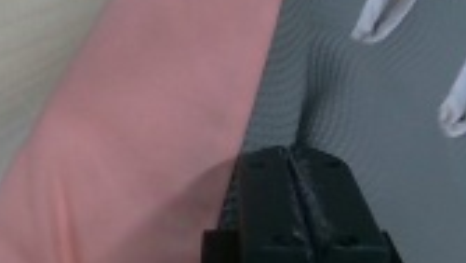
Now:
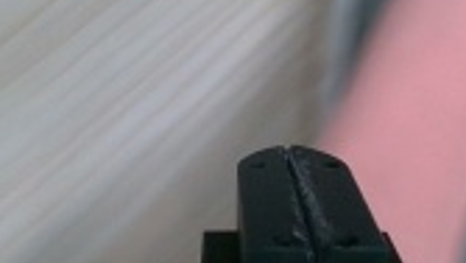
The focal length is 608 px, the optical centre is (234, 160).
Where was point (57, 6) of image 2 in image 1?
out of view
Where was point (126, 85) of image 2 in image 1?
out of view
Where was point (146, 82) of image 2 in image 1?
out of view
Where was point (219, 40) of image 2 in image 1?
out of view
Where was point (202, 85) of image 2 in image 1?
out of view
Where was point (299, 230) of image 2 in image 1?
on the gripper
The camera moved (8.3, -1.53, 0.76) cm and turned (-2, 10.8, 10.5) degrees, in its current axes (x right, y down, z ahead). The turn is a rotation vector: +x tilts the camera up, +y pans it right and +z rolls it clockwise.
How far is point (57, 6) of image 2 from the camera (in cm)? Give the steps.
In image 1: out of view, so can't triangulate
Estimated depth ≈ 17.7 cm
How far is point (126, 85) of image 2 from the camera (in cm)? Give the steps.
In image 1: out of view, so can't triangulate
Estimated depth ≈ 17.2 cm
